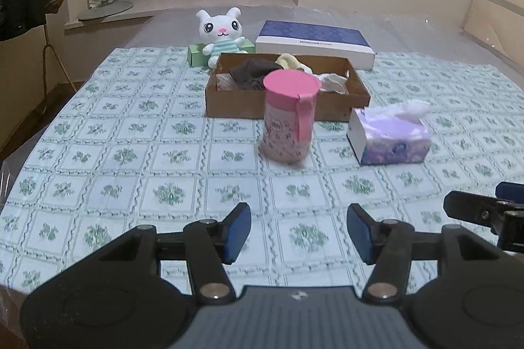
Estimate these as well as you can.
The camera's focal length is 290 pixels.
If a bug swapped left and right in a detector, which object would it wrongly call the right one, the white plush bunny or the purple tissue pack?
the white plush bunny
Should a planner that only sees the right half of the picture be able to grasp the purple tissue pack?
yes
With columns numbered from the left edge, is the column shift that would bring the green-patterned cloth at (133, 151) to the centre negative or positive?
positive
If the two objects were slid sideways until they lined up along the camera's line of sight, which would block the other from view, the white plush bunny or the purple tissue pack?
the purple tissue pack
